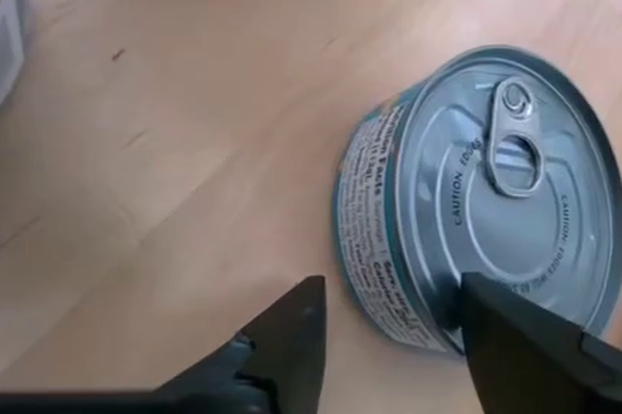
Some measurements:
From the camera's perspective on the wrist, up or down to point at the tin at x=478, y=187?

Up

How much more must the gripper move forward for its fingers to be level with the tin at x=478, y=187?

Approximately 13 mm

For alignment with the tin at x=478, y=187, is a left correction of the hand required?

No

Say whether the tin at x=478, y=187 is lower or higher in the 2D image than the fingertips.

Higher

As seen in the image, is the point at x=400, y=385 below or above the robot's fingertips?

Below

